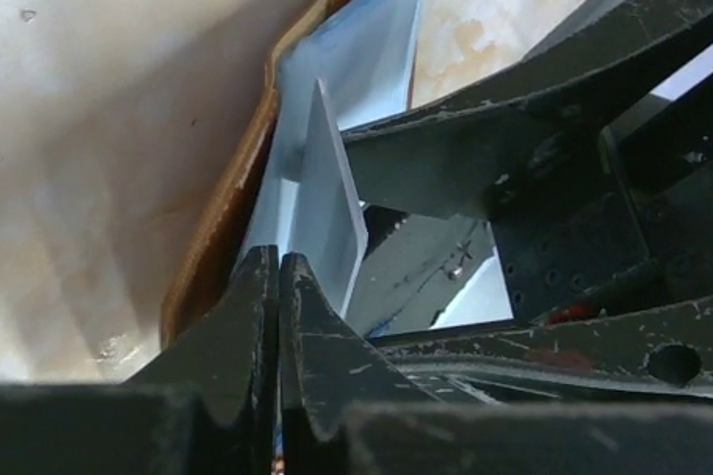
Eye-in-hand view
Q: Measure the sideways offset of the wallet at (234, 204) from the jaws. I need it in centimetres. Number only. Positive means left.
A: 1.1
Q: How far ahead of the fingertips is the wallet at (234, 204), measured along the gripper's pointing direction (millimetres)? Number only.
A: 30
